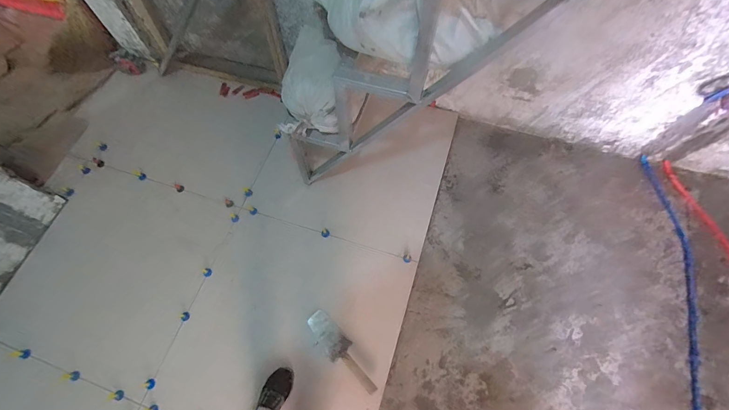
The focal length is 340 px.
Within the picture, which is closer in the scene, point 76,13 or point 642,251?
point 642,251

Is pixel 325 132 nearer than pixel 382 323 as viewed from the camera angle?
Yes

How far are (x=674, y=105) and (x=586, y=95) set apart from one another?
0.270 metres

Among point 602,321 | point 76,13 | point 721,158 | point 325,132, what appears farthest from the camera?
point 76,13

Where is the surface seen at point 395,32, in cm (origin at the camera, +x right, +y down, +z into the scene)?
(6.6, -36.7, 73.8)

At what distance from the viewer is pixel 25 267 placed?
4.031 feet

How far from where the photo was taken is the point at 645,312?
124.6 centimetres

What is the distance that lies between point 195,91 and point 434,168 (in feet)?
3.934

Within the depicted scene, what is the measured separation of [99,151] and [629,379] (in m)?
2.245

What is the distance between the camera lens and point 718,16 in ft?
3.174

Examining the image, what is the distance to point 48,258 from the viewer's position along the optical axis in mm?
1272

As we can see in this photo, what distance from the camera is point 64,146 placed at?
1.417m

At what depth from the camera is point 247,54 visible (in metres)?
1.558

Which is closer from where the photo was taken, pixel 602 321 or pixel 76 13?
pixel 602 321

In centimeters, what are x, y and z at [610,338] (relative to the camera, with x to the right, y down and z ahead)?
(86.3, 46.9, 122.3)

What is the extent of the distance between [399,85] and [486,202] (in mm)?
796

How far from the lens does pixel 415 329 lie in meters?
1.258

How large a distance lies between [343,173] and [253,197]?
38.9cm

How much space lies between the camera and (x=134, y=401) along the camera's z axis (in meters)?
1.107

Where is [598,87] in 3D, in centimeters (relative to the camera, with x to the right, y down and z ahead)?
(84.5, -42.3, 127.3)

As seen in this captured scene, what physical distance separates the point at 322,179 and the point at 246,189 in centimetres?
32.9

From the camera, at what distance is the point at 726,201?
4.464 feet

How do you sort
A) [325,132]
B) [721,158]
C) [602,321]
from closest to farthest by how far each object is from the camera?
[325,132], [602,321], [721,158]
